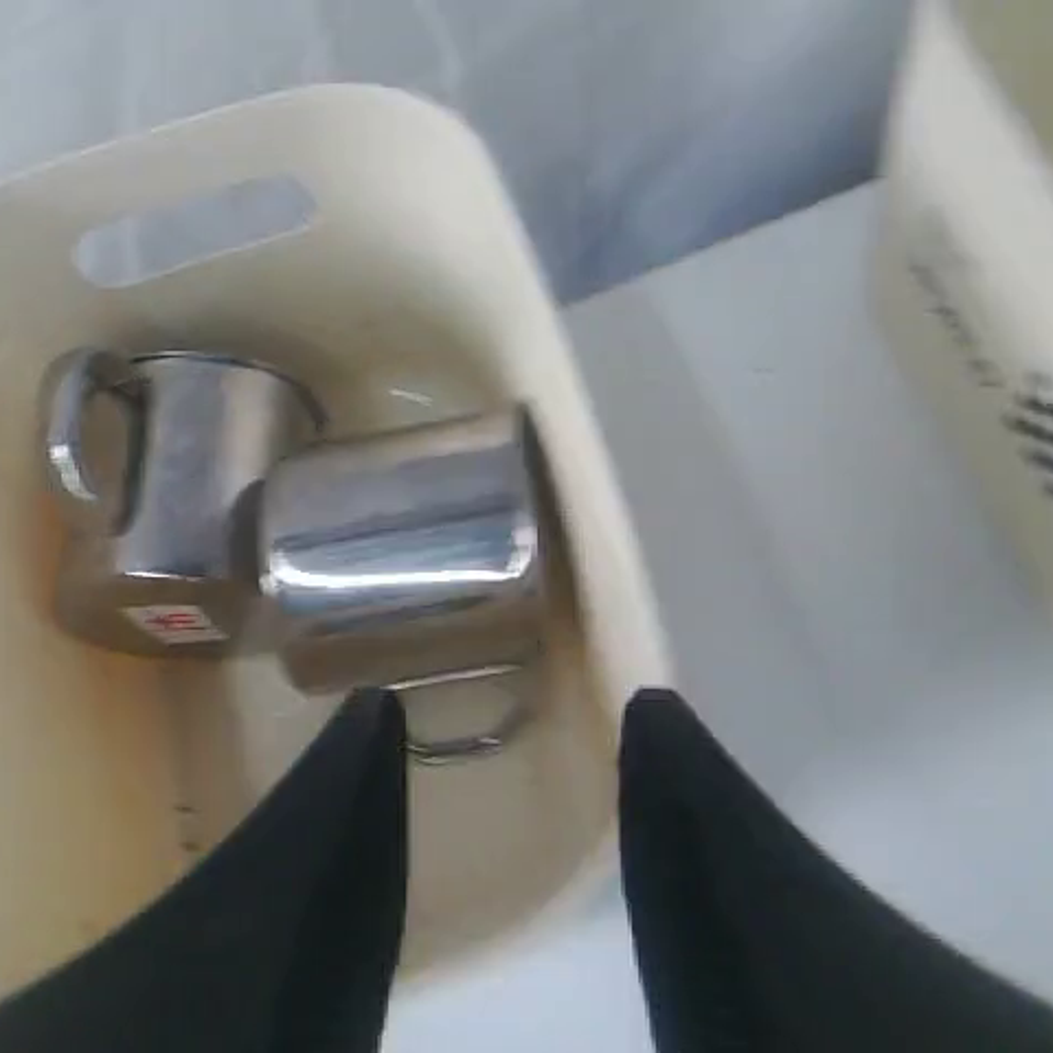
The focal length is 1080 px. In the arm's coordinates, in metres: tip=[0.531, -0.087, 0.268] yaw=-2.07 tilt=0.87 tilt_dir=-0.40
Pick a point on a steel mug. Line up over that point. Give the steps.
Steel mug: pixel (159, 553)
Where the gripper would land: (595, 971)
Error right in the picture ~ -0.132 m
Error up in the picture ~ 0.117 m
Picture right, in the arm's axes = (cos(yaw), sin(yaw)) = (cos(-2.07), sin(-2.07)) = (-0.479, -0.878)
Picture up, in the arm's axes = (-sin(yaw), cos(yaw)) = (0.878, -0.479)
Move = error right * picture right + error up * picture up = -0.132 * (-0.479, -0.878) + 0.117 * (0.878, -0.479) = (0.166, 0.060) m
Target = tip + move = (0.531, -0.087) + (0.166, 0.060) = (0.697, -0.027) m
Distance to move = sqrt(0.166**2 + 0.060**2) = 0.177 m
Lined up before moving (within 0.02 m)? 0.177 >= 0.02, so no
